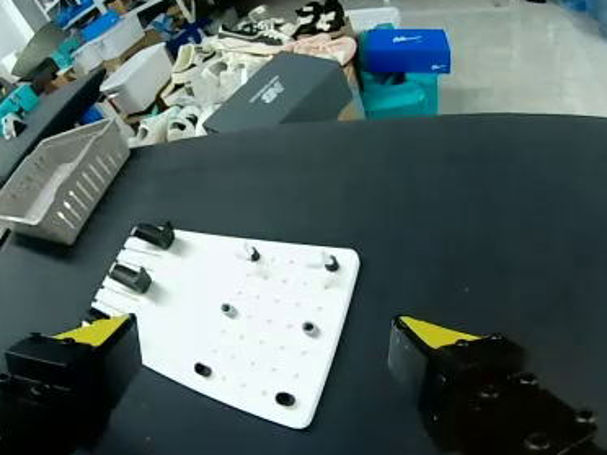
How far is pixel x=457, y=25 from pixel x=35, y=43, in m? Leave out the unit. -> 4.32
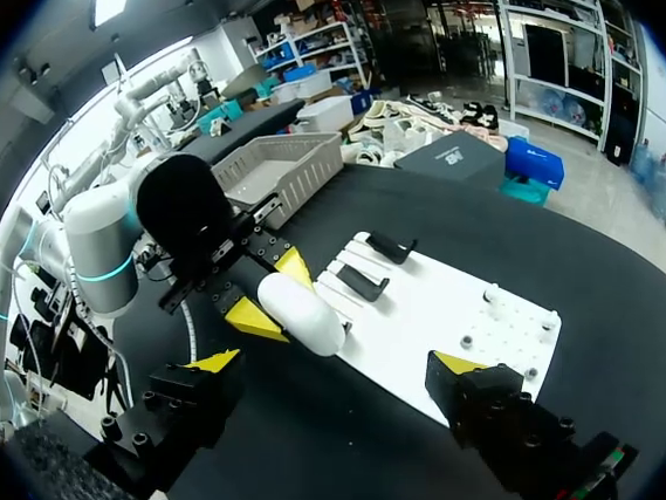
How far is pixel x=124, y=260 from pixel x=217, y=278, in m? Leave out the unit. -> 0.21
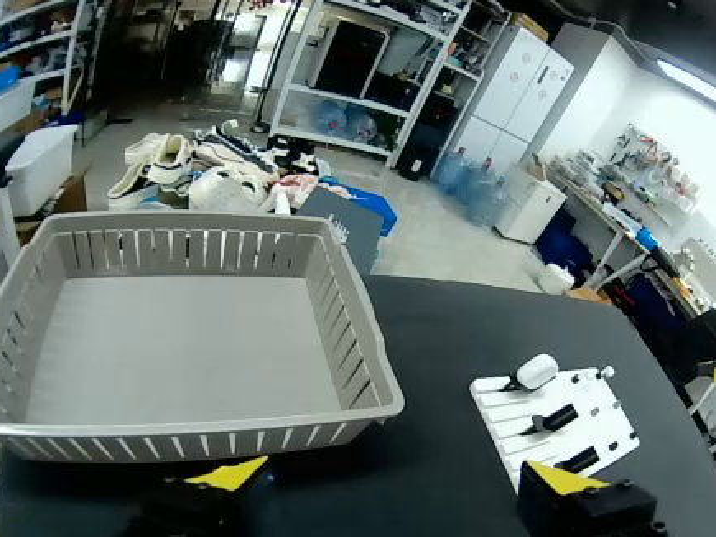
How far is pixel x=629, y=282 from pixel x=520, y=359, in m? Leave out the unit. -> 2.69
